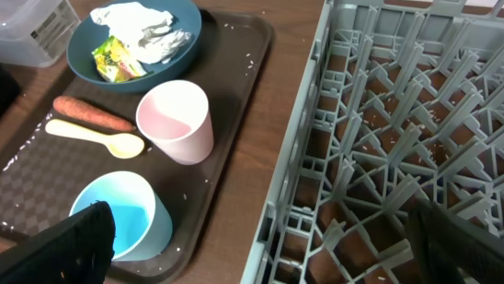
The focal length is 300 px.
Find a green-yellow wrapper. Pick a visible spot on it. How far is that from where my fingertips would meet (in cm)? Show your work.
Where the fingertips would meet: at (254, 226), depth ≈ 9.5 cm
Green-yellow wrapper: at (120, 67), depth ≈ 45.2 cm
Ahead = object depth - fingertip depth = 45.2 - 9.5 = 35.7 cm
Right of the fingertips ≈ -20.4 cm
Down from the fingertips ≈ -10.8 cm
Straight-line distance = sqrt(ahead^2 + right^2 + down^2) = sqrt(35.7^2 + (-20.4)^2 + (-10.8)^2) = 42.5 cm
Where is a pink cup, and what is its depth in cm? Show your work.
Location: (175, 124)
Edge pixels: (149, 91), (212, 146)
Size in the image = sqrt((212 - 149)^2 + (146 - 91)^2) = 84 px
True size ≈ 9.5 cm
Distance = focal length * true size / size in the image = 300 * 9.5 / 84 = 33.9 cm
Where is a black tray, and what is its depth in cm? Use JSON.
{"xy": [46, 165], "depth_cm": 38.5}
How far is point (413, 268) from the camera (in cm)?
28.3
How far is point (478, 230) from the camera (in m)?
0.070
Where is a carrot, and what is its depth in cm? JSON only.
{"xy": [70, 107], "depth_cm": 40.2}
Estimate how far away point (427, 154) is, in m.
0.327
